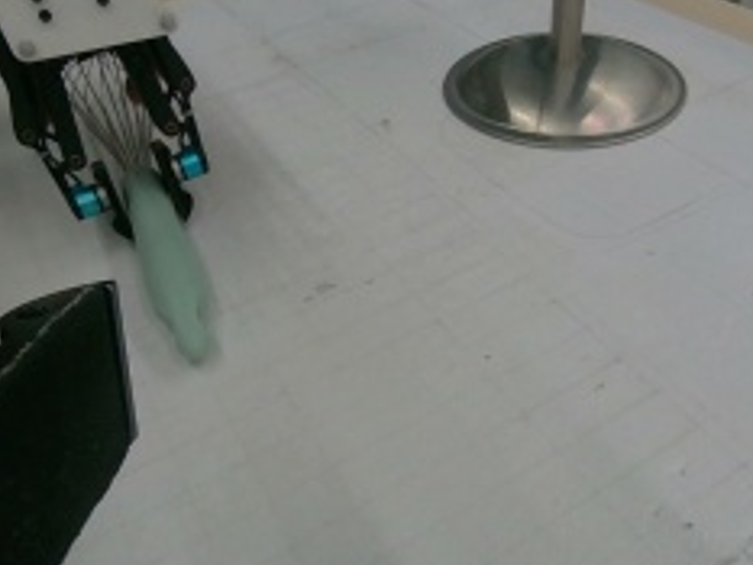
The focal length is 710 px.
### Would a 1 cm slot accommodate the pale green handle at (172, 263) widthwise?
No

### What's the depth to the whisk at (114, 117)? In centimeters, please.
43.9 cm

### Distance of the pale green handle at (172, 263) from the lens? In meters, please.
0.313 m

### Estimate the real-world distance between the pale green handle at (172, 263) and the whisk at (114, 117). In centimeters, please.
17.4 cm

